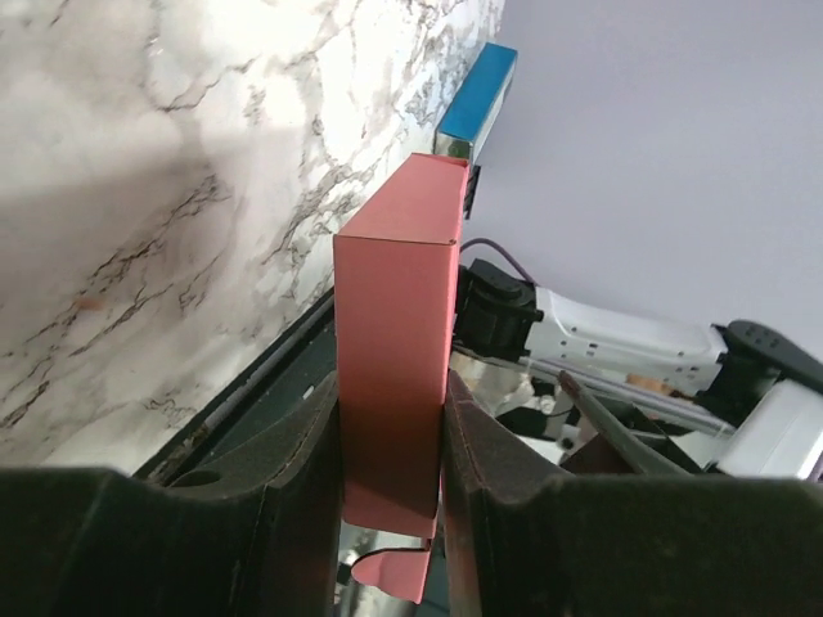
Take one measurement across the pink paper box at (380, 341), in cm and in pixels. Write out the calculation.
Physical span ≈ 2.4 cm
Edges: (338, 337), (449, 348)
Span in pixels = √((449 - 338)² + (348 - 337)²) = 112 px
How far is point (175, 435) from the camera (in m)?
0.239
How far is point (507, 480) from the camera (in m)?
0.070
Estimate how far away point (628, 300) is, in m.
0.827
